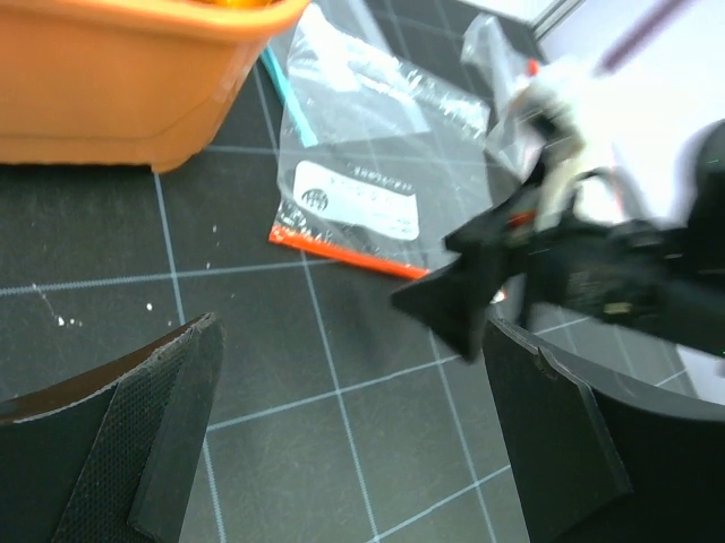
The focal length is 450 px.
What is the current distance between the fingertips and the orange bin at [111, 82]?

177 millimeters.

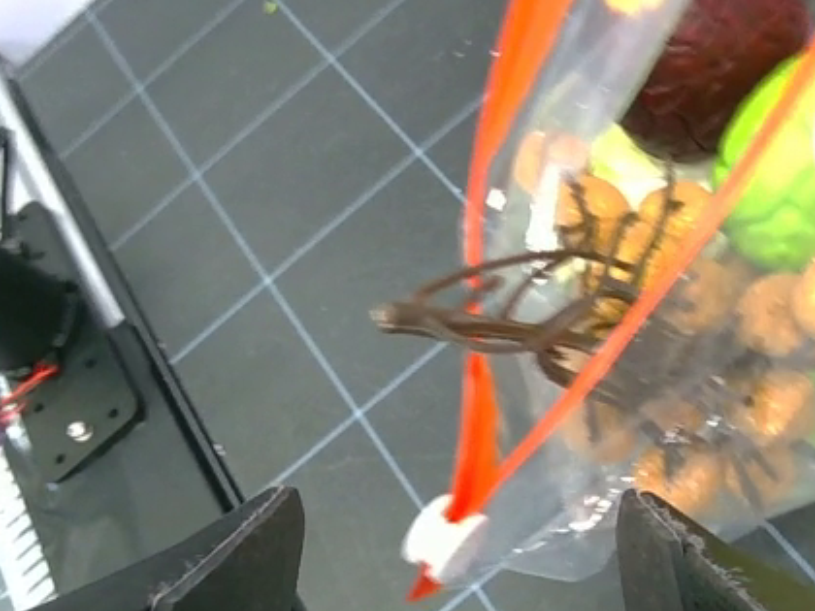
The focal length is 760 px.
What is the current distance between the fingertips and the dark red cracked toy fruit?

166 millimeters.

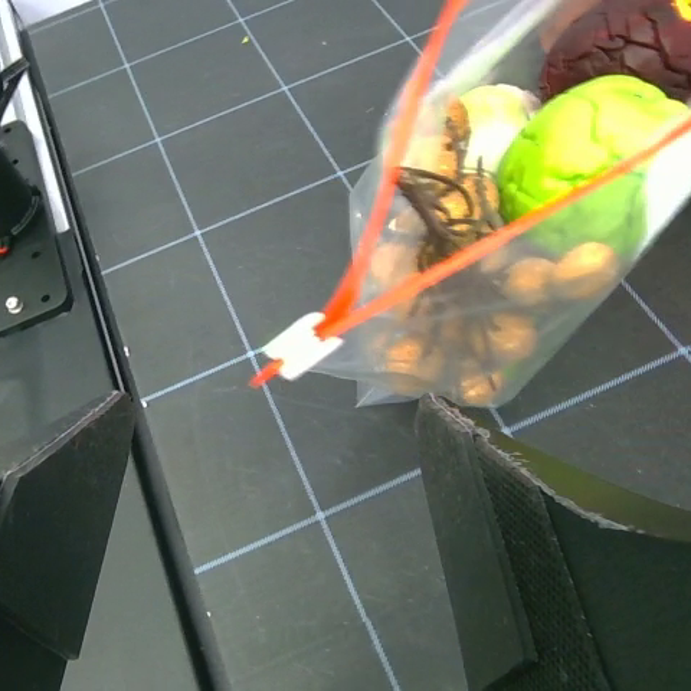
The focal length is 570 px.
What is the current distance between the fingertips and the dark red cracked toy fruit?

214 millimeters.

